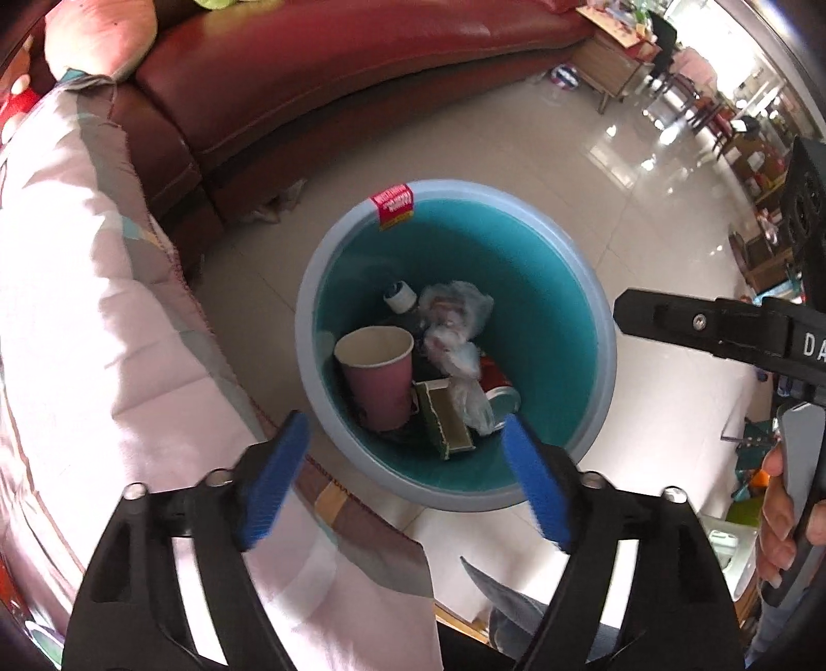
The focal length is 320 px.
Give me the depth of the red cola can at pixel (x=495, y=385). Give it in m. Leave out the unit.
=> 0.281
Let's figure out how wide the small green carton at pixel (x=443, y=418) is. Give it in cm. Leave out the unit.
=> 2.9
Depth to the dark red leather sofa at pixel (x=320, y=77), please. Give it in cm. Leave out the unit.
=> 34.7
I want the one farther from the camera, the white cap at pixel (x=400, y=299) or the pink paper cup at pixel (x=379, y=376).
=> white cap
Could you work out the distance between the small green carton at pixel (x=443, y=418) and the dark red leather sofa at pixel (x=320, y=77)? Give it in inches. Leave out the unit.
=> 19.4
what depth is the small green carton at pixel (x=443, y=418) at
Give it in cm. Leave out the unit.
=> 26.3
